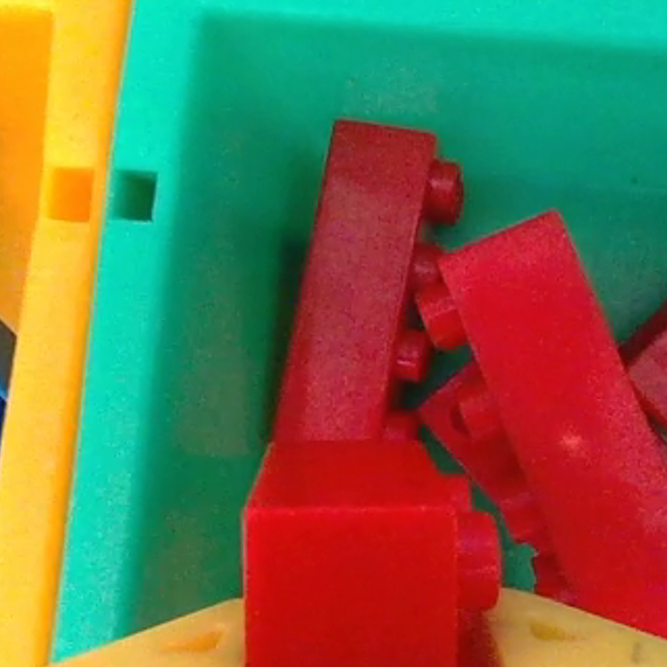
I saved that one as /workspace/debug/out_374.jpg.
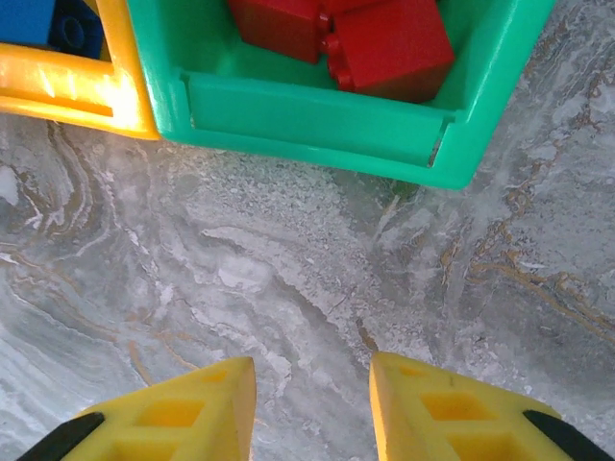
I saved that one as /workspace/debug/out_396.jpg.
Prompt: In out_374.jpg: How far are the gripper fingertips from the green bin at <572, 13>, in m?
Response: The distance from the fingertips to the green bin at <572, 13> is 0.076 meters.

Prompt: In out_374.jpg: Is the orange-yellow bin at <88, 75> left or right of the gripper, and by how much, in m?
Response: Laterally, the orange-yellow bin at <88, 75> lies away from the gripper tips by 0.038 meters to the left.

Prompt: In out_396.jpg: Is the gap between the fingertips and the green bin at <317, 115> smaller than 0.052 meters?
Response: Nope.

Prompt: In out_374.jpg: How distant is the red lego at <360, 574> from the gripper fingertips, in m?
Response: The separation between the fingertips and the red lego at <360, 574> measures 0.024 meters.

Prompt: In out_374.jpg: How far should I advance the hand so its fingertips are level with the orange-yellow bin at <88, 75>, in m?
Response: Moving straight along its axis, the tool tip reaches the level of the orange-yellow bin at <88, 75> after 0.043 meters.

